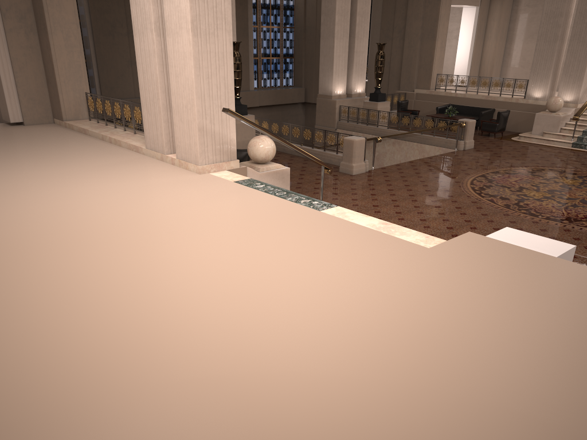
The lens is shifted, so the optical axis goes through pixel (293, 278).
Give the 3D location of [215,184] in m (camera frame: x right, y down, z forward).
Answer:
(-1.12, -1.34, 7.21)

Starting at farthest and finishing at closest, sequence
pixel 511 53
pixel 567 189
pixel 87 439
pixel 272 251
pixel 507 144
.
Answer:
pixel 511 53 → pixel 507 144 → pixel 567 189 → pixel 272 251 → pixel 87 439

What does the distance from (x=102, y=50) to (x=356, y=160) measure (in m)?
12.2

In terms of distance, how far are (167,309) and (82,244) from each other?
174 centimetres

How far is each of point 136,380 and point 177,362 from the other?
28cm

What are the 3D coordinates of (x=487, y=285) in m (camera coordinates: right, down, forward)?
(1.66, 0.07, 4.32)

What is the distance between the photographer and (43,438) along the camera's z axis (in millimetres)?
2611

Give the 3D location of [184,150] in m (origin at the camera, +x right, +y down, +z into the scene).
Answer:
(-1.69, -1.98, 7.88)

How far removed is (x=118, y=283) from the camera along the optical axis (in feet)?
14.0

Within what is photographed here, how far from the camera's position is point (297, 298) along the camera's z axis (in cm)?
406

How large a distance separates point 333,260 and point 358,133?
532 inches

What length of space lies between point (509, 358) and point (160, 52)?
6.91 meters

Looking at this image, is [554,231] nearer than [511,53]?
Yes

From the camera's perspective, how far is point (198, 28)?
6951mm

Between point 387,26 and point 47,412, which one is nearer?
point 47,412

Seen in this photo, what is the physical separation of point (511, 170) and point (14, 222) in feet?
36.5

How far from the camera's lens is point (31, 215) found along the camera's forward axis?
586 centimetres

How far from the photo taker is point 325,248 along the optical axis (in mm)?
5047

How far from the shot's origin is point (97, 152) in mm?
9066

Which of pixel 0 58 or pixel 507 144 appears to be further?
pixel 507 144

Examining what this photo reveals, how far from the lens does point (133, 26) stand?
26.3 feet

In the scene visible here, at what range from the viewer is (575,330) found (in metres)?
3.66

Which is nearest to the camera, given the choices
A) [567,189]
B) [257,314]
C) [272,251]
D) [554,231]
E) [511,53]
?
[257,314]
